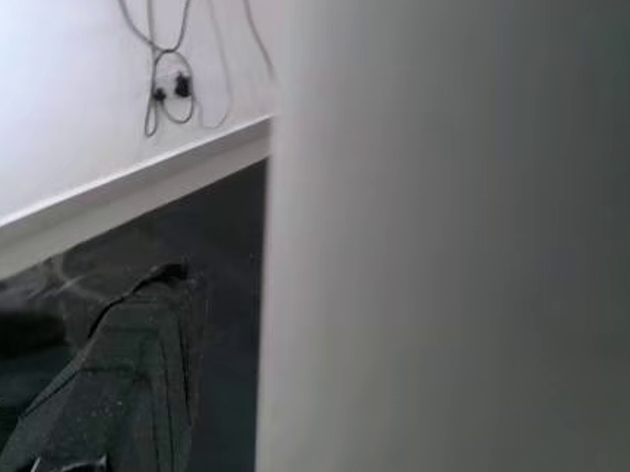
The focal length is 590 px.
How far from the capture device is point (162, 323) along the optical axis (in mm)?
82

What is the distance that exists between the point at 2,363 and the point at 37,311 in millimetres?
48

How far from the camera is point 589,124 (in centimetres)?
6.4

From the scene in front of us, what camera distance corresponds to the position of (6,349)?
1.198 ft

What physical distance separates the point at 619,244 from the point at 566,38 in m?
0.03

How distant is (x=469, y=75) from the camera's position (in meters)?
0.07

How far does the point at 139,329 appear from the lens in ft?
0.26

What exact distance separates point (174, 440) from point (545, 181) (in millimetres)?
56

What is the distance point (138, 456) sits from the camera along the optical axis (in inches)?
2.64

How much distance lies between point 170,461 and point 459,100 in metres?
0.06

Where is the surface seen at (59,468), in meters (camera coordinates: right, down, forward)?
(-0.026, 0.024, 0.060)

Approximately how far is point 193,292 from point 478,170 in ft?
0.16

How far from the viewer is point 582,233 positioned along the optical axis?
7.0 cm

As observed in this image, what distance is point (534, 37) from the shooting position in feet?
0.21

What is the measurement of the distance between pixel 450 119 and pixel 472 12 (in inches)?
0.48

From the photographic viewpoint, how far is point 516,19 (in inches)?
2.47

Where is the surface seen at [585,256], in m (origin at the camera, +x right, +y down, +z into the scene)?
(0.032, 0.002, 0.072)

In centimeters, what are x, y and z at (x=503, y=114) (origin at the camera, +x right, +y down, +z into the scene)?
(2.1, -1.4, 6.7)
